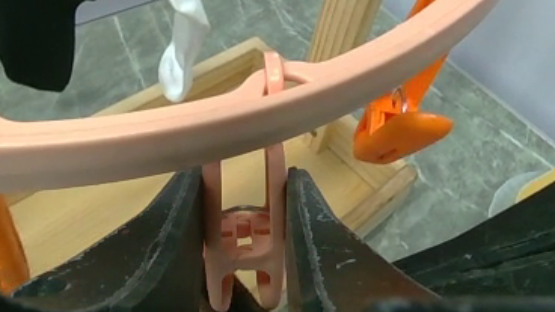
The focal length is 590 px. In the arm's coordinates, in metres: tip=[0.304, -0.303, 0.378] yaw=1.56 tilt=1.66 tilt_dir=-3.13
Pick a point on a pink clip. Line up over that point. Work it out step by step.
Pink clip: at (261, 225)
Going straight down, the gripper lands at: (250, 182)
Offset right in the picture ≈ 0.003 m
Offset up in the picture ≈ -0.012 m
Picture right, in the arm's axes = (cos(yaw), sin(yaw)) = (cos(1.56), sin(1.56)) = (0.011, 1.000)
Picture up, in the arm's axes = (-sin(yaw), cos(yaw)) = (-1.000, 0.011)
Move = offset right · picture right + offset up · picture up = 0.003 · (0.011, 1.000) + (-0.012) · (-1.000, 0.011) = (0.012, 0.003) m
Goal = tip + move = (0.304, -0.303) + (0.012, 0.003) = (0.316, -0.300) m
Length of the move = √(0.012² + 0.003²) = 0.012 m
Lined up to begin with (within 0.02 m)? 0.012 < 0.02, so yes
